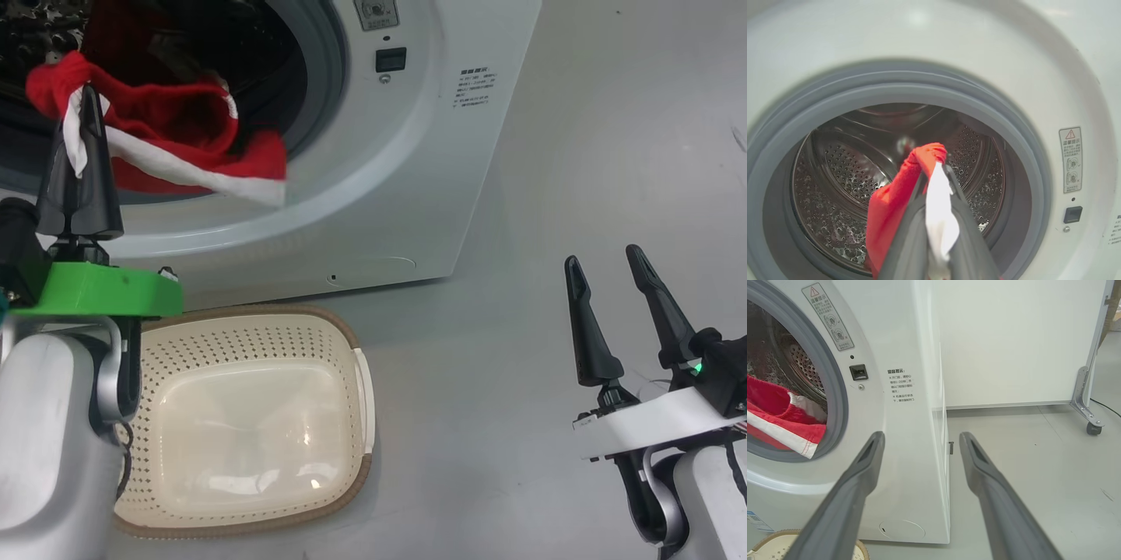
The distance between the lens and the spot at (877,543) is 18 in.
The spot at (993,380) sits 33 in from the camera.
Between the spot at (892,353) and the spot at (1067,313), the object deeper in the scene is the spot at (1067,313).
From the viewpoint of this photo, the caster located at (1091,428) is 30 in away.
